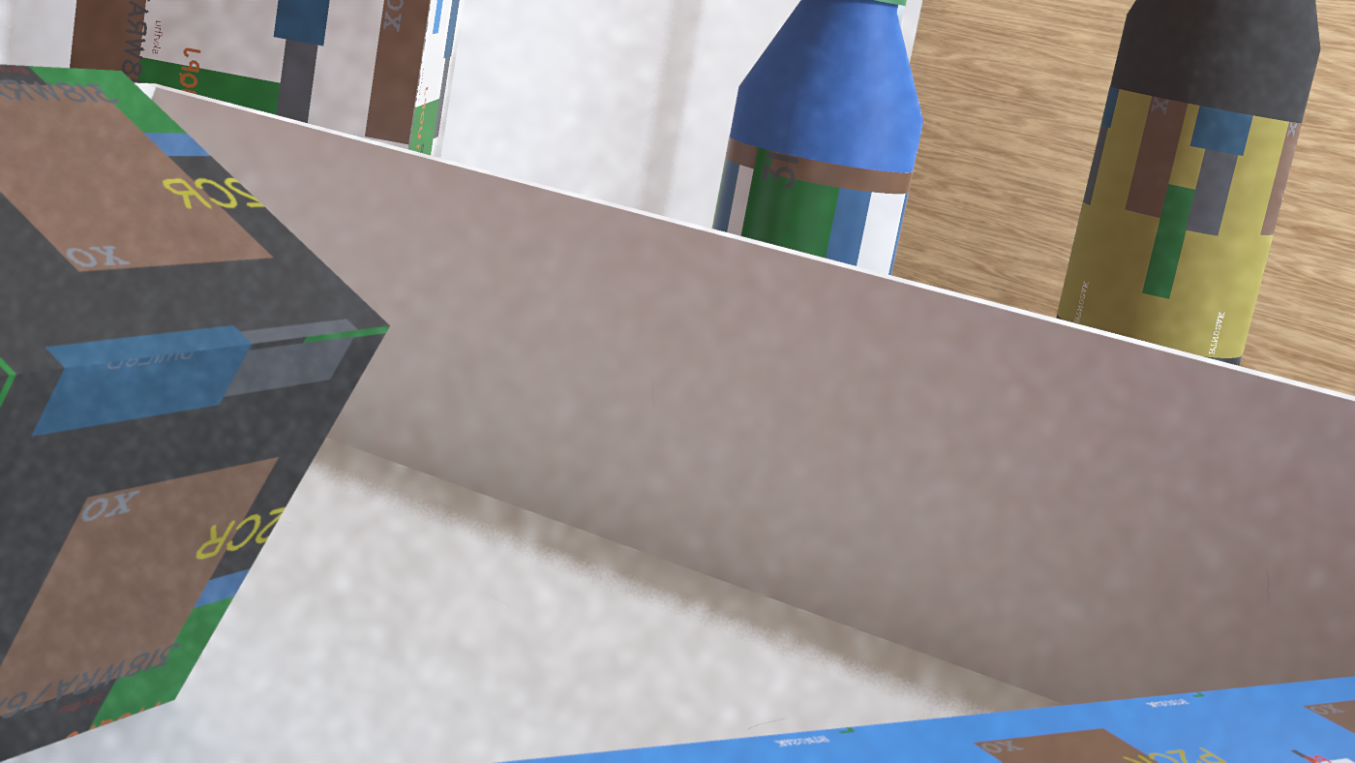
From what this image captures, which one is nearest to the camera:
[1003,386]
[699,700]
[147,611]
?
[147,611]

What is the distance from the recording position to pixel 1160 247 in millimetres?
554

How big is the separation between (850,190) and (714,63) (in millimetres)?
3394

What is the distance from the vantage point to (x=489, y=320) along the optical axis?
40.9 cm

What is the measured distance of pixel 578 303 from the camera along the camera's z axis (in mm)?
397

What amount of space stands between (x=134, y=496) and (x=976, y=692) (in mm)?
178

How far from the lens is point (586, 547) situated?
1.284ft

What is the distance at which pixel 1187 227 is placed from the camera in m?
0.551

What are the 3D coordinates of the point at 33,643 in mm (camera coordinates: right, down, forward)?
(-85, 35, 239)

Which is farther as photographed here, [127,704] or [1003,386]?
[1003,386]

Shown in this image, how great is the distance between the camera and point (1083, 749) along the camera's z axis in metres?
0.225

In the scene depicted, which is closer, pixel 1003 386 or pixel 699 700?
pixel 699 700

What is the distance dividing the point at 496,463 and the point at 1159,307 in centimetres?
24.3

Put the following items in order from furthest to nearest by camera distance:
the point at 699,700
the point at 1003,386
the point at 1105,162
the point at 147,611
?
the point at 1105,162
the point at 1003,386
the point at 699,700
the point at 147,611

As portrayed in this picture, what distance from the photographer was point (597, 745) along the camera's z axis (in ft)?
0.968

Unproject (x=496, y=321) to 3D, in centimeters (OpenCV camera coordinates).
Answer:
(-4.1, -1.3, 40.8)

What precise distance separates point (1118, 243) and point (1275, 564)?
24.7 cm

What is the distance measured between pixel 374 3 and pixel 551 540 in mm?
174

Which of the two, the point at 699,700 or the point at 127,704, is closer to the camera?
the point at 127,704

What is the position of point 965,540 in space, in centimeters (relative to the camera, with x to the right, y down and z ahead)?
(5.7, 3.2, 35.8)

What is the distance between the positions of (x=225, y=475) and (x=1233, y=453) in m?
0.183

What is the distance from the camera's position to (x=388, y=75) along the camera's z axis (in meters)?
0.490

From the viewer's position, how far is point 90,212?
0.235 m
